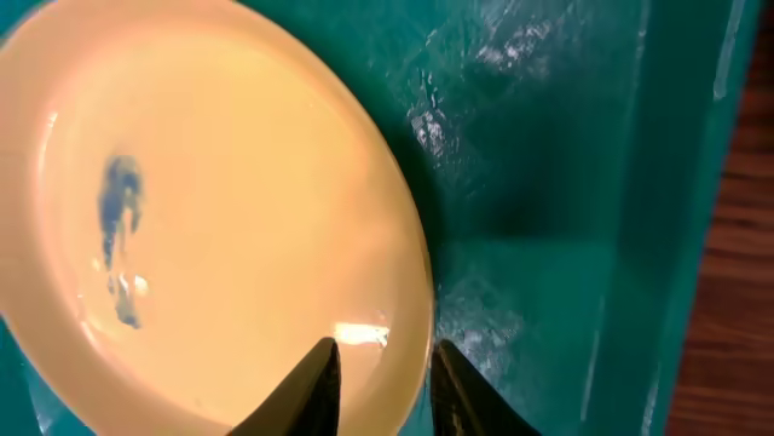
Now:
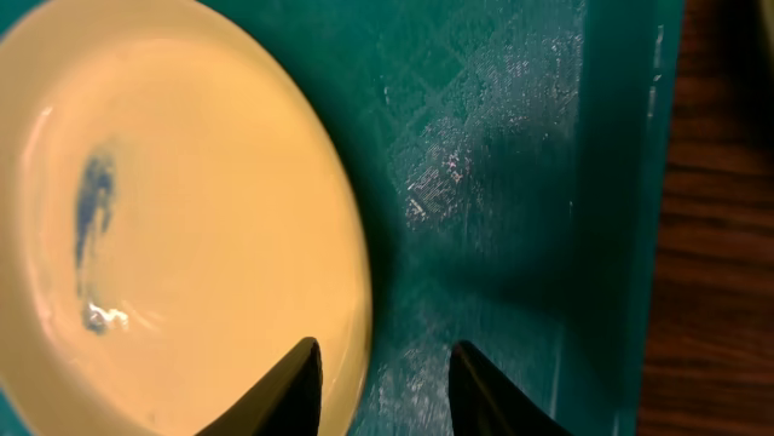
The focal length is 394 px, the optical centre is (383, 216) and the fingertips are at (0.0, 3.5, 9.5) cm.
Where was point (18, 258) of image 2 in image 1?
[42, 261]
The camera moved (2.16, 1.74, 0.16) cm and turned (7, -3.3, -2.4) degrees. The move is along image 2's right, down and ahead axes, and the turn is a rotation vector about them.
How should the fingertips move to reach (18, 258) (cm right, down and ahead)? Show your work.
In image 1: (42, 261)
Lens distortion: small
Corrected for the turn = (42, 261) rotated by (-7, 3.3, 2.4) degrees = (71, 294)
Disparity in x = 71 − 18 = 53 px
Pixels from centre = 71 − 383 = -312 px
Depth = (focal length × move right − pixels from centre × move ahead) / disparity = (394 × 2.16 − (-312) × 0.16) / 53 = (851.04 − (-49.92)) / 53 = 900.96 / 53 = 17.0 cm
Right of the camera ≈ -16.0 cm
Down from the camera ≈ 1.8 cm
Offset = (right, down, depth) − fingertips = (-16.0, 1.8, 17.0) − (0.0, 3.5, 9.5) = (-16.0, -1.7, 7.5) cm
Would closing now pinch that exact spot? no
